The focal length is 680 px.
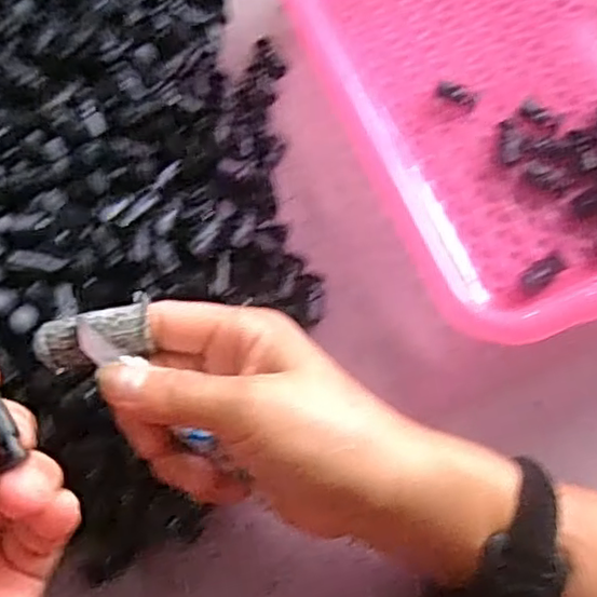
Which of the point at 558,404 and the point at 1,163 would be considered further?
the point at 1,163

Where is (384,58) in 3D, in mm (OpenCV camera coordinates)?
(55, -152, 421)

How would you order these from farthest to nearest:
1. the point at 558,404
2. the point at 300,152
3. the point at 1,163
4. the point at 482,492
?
the point at 300,152
the point at 1,163
the point at 558,404
the point at 482,492

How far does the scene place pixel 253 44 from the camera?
447 mm

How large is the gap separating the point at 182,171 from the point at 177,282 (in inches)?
2.80

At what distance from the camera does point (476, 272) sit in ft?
1.191

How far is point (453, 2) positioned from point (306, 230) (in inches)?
7.30

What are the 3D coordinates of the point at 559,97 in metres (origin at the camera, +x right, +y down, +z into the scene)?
(0.161, -0.124, 0.395)

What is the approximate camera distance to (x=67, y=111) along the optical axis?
388 mm

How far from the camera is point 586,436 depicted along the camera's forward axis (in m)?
0.329

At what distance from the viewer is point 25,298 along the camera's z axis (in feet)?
1.148

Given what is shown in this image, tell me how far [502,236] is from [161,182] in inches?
7.49

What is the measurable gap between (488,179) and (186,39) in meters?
0.209

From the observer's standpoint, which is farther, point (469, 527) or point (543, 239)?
point (543, 239)

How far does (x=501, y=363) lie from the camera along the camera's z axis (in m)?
0.345

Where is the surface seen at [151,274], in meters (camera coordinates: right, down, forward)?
(-0.070, -0.012, 0.348)

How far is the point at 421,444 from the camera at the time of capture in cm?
25.8

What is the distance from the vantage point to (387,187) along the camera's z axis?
1.025ft

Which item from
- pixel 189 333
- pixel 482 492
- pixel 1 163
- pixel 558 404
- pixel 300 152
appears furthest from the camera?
pixel 300 152

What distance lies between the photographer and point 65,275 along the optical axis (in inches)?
13.87

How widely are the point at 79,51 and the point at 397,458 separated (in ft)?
0.994

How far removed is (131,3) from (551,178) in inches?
10.99

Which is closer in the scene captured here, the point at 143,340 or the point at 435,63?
the point at 143,340
